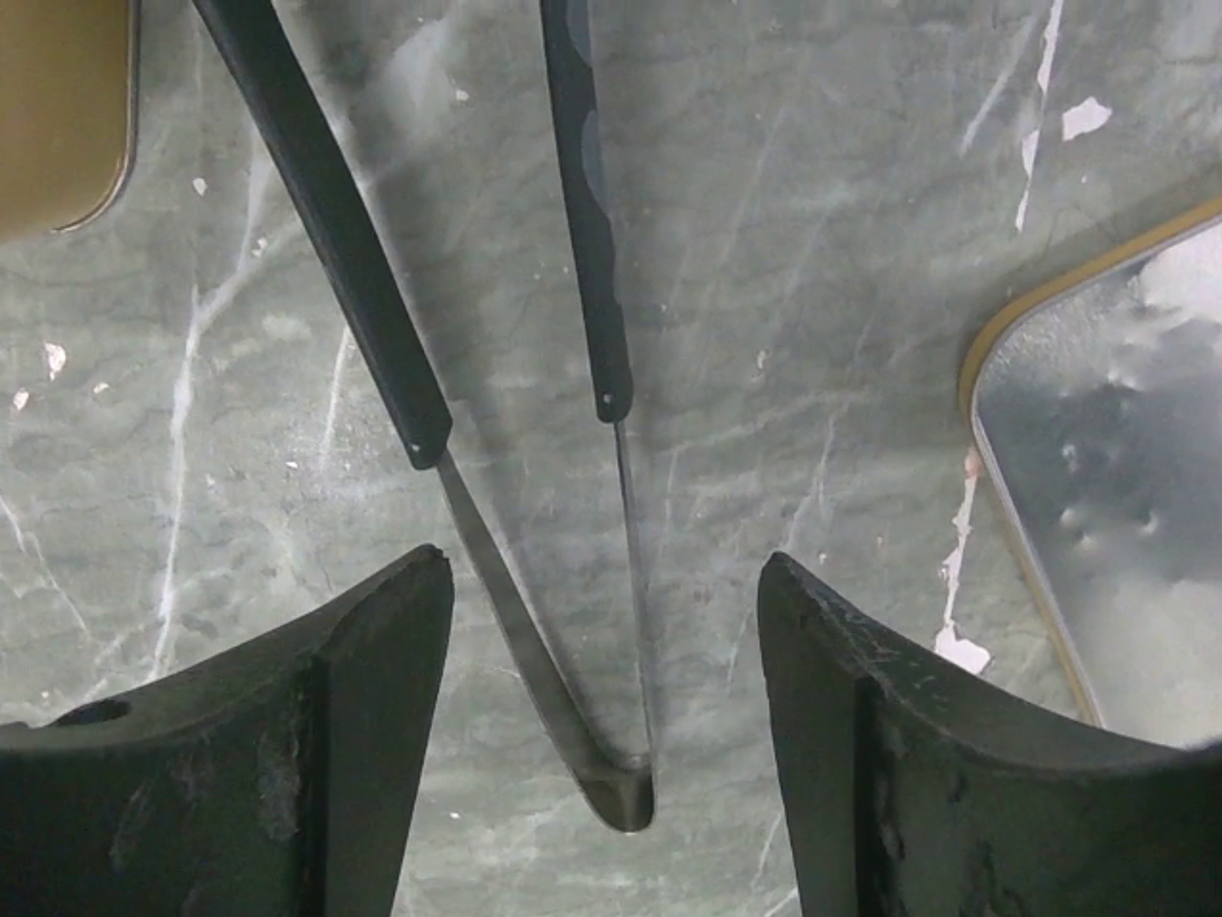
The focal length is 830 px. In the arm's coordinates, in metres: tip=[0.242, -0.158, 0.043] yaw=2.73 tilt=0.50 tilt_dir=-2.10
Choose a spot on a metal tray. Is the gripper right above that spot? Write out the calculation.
Metal tray: pixel (1203, 392)
Going straight down, the gripper lands at: (597, 485)
Error right in the image ≈ 0.129 m
Error up in the image ≈ 0.022 m
Image right, in the arm's axes = (cos(yaw), sin(yaw)) = (cos(2.73), sin(2.73)) = (-0.916, 0.400)
Image up, in the arm's axes = (-sin(yaw), cos(yaw)) = (-0.400, -0.916)
Move = error right * image right + error up * image up = 0.129 * (-0.916, 0.400) + 0.022 * (-0.400, -0.916) = (-0.127, 0.031) m
Target = tip + move = (0.242, -0.158) + (-0.127, 0.031) = (0.115, -0.127) m
Length of the move = sqrt((-0.127)^2 + 0.031^2) = 0.131 m
Lined up (within 0.02 m)? 0.131 >= 0.02, so no
